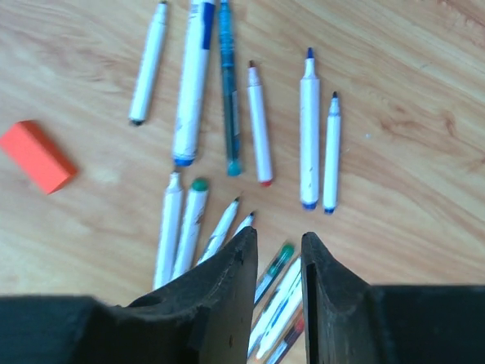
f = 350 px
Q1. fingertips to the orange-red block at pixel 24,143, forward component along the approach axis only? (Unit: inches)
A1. Roughly 4.1 inches ahead of the tips.

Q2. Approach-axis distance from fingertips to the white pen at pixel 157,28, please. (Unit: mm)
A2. About 149 millimetres.

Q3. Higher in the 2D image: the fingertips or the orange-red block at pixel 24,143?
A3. In the 2D image, the orange-red block at pixel 24,143 appears higher than the fingertips.

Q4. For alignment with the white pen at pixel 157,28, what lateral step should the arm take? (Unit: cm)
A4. 8.4 centimetres to the left to line up with the white pen at pixel 157,28.

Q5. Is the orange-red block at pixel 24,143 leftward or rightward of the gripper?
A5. Should be left.

